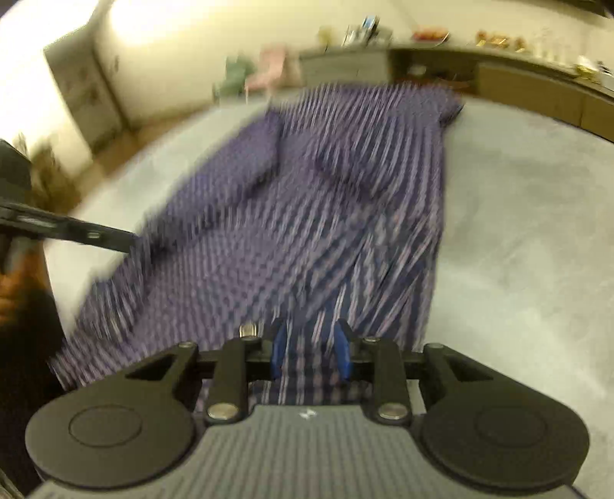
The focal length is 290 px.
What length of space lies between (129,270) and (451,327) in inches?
12.68

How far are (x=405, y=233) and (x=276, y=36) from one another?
2450 millimetres

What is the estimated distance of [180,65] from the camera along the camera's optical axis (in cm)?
238.8

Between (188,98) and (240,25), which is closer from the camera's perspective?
(240,25)

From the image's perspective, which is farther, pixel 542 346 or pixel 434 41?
pixel 434 41

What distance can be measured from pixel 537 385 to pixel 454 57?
1716mm

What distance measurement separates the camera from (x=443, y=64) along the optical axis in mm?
1295

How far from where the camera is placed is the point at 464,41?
1.140 meters

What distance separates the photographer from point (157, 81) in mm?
2692

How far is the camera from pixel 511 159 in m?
0.274

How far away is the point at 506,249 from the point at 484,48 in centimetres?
170.2

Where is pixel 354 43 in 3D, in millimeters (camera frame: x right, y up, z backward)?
(284, 1414, -1403)

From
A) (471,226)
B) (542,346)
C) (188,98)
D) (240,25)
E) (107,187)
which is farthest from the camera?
(188,98)

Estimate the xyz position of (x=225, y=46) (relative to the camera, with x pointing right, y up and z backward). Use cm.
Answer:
(-78.8, 207.0, -203.5)

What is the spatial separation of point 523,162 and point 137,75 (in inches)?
170.42

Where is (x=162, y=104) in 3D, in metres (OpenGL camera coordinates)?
(-1.927, 2.133, -2.982)

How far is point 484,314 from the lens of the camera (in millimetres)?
167

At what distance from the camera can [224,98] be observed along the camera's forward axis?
228.0 cm

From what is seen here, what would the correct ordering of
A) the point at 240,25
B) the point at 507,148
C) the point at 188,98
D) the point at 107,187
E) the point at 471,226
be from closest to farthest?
the point at 471,226 < the point at 507,148 < the point at 107,187 < the point at 240,25 < the point at 188,98

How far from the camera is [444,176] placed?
0.268m

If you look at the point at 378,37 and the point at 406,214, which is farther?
the point at 378,37

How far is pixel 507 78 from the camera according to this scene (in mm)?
1001

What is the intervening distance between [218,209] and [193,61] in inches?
121.36
